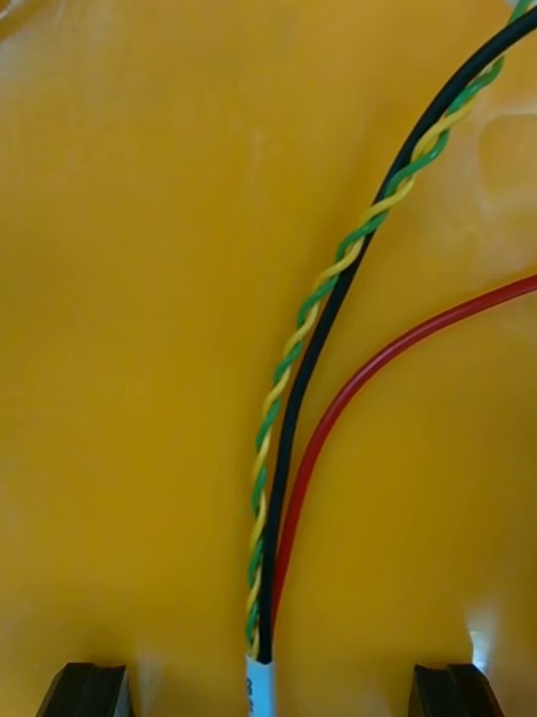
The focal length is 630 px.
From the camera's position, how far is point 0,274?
8.5 centimetres

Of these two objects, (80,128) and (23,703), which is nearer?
(80,128)

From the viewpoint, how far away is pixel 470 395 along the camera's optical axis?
0.09m

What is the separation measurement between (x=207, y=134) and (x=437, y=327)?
4.0cm

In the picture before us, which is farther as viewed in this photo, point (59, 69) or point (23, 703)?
point (23, 703)

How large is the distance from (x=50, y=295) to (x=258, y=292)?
0.03 m

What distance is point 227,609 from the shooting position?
9.7 cm

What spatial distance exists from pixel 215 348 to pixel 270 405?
0.01 meters

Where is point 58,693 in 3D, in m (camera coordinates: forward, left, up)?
(0.091, 0.031, -0.050)

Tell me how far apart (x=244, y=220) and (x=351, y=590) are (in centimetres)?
5.8

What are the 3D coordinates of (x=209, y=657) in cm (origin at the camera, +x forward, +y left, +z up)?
(9.9, 0.9, -4.8)

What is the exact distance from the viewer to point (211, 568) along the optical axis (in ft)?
0.31

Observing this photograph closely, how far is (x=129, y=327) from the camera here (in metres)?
0.09

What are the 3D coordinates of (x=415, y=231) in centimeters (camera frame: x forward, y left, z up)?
(8.4, -1.9, 1.7)

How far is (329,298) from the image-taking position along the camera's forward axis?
0.277ft

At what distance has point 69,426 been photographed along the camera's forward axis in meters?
0.09

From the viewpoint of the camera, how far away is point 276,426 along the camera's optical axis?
90 mm

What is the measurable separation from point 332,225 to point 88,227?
0.106 feet

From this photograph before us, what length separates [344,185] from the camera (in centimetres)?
8.3

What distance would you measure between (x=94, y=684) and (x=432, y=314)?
0.07 meters
